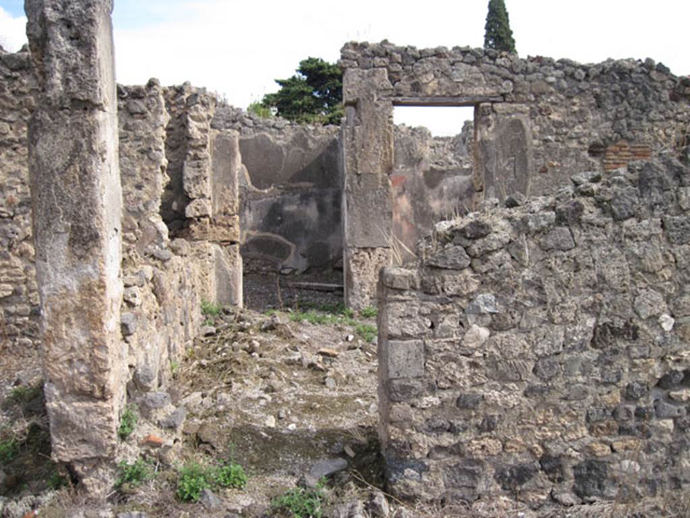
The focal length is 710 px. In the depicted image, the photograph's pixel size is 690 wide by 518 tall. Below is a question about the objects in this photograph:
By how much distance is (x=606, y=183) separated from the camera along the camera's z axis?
3.89 meters

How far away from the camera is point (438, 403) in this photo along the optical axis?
3.84m

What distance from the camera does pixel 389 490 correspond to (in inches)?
154

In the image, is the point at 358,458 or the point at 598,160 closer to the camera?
the point at 358,458

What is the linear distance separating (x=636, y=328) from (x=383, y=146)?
5.67m

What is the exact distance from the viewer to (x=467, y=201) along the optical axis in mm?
12352

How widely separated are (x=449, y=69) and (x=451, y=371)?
6122mm

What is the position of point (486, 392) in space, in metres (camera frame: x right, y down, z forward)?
(0.77, 0.72, 3.85)

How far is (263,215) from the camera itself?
1184cm

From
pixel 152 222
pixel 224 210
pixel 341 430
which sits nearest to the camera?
pixel 341 430

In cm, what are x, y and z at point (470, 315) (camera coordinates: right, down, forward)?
(68, 31, 381)

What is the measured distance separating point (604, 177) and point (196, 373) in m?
3.52

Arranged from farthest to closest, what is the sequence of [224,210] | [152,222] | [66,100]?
[224,210]
[152,222]
[66,100]

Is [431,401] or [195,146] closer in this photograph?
[431,401]

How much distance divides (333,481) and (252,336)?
3.00 m

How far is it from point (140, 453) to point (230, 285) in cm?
477

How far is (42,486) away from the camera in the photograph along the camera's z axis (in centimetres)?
395

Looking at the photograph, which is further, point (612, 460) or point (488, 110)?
point (488, 110)

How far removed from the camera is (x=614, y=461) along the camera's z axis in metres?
3.95

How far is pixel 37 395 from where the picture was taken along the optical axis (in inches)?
187

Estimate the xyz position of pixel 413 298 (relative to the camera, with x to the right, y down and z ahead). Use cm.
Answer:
(37, 21, 381)

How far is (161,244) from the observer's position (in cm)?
648

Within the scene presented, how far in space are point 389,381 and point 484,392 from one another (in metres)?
0.52
